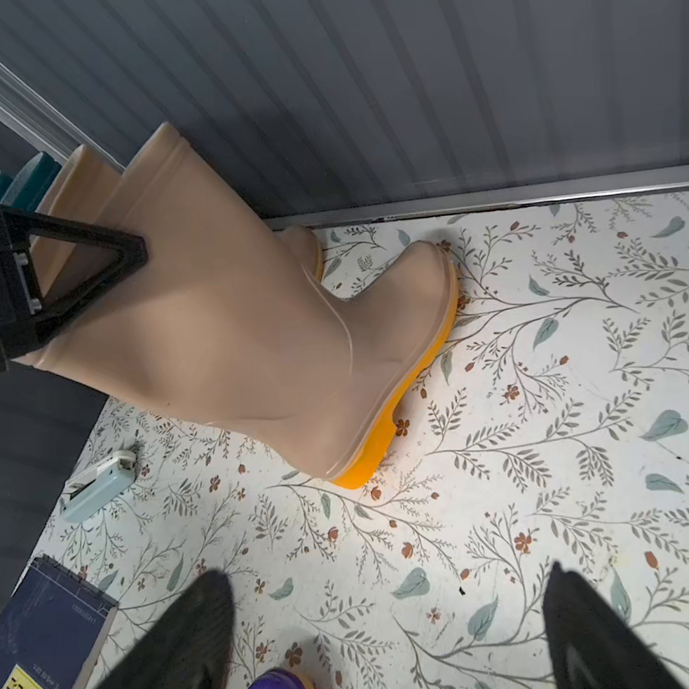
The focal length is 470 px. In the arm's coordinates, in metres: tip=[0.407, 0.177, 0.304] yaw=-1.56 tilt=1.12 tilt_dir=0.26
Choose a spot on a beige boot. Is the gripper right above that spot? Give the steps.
Beige boot: at (221, 341)
Going straight down, the gripper lands at: (594, 652)
Error right in the image: about -0.166 m
Error up in the image: about 0.150 m
Image right, in the arm's axes = (cos(yaw), sin(yaw)) = (cos(-1.56), sin(-1.56)) = (0.011, -1.000)
Image up, in the arm's axes = (-sin(yaw), cos(yaw)) = (1.000, 0.011)
Move = error right * image right + error up * image up = -0.166 * (0.011, -1.000) + 0.150 * (1.000, 0.011) = (0.148, 0.168) m
Target = tip + move = (0.407, 0.177) + (0.148, 0.168) = (0.555, 0.345) m
Length of the move = sqrt(0.148^2 + 0.168^2) = 0.224 m
Lined up (within 0.02 m)? 0.224 >= 0.02, so no
